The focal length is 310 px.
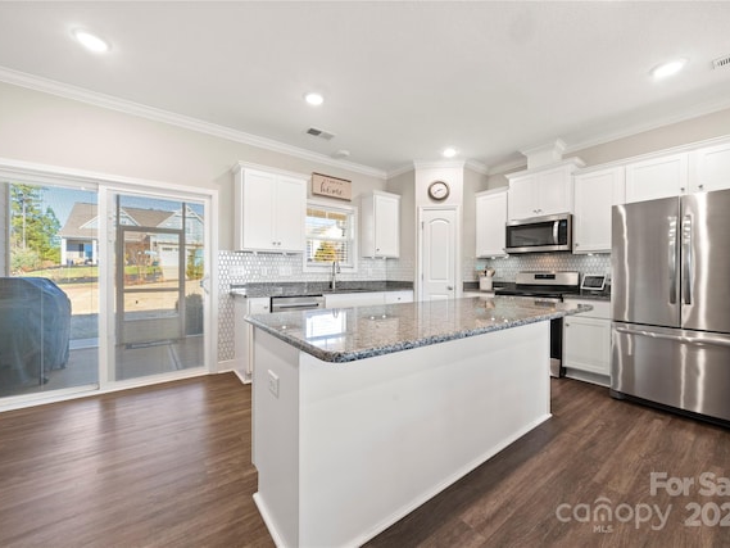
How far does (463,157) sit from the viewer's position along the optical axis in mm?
4456

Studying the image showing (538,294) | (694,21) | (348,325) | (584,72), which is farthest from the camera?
(538,294)

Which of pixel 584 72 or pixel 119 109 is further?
pixel 119 109

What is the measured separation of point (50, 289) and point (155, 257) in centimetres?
85

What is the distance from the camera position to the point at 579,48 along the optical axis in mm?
2276

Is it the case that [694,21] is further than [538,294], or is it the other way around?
[538,294]

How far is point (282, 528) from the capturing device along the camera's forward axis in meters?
1.34

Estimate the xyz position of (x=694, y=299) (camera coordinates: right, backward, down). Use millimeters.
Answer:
(2660, -2476, 206)

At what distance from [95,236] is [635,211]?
5.09 meters

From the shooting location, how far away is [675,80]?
8.65 feet

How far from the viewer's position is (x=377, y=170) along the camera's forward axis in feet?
16.7

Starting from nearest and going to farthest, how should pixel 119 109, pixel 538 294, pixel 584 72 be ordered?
pixel 584 72, pixel 119 109, pixel 538 294

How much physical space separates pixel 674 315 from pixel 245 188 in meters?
4.29

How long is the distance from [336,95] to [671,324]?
11.7 feet

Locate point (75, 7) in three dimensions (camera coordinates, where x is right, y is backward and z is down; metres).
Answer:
(-1.83, -2.03, -1.69)

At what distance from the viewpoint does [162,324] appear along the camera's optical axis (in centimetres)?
346

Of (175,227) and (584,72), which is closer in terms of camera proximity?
(584,72)

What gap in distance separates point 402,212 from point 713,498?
4183mm

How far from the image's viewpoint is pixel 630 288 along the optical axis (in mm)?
2842

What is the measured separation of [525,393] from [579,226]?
7.98 feet

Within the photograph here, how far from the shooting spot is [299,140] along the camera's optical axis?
13.1 feet

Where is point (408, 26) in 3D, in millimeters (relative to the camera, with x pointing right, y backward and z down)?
(297, -2120, -1675)

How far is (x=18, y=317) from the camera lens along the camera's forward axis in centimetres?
282
